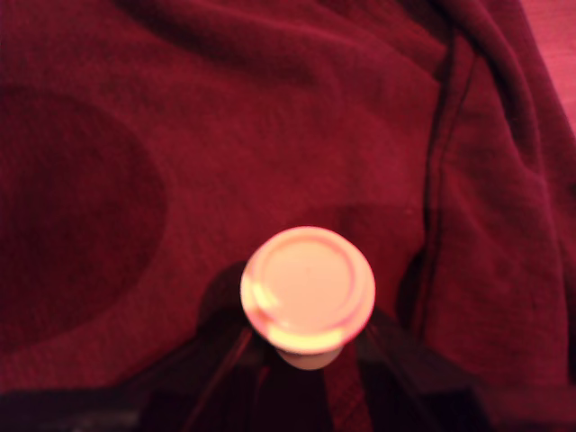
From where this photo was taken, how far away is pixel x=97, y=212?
Maybe 13.3 centimeters.
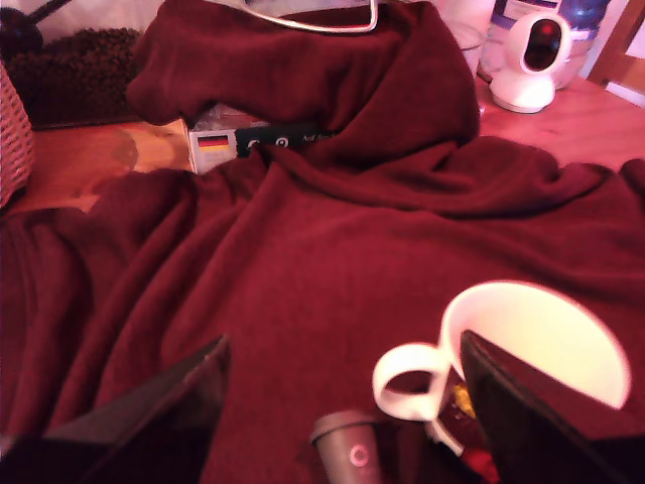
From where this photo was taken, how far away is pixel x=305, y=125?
Maybe 42.7 centimeters.
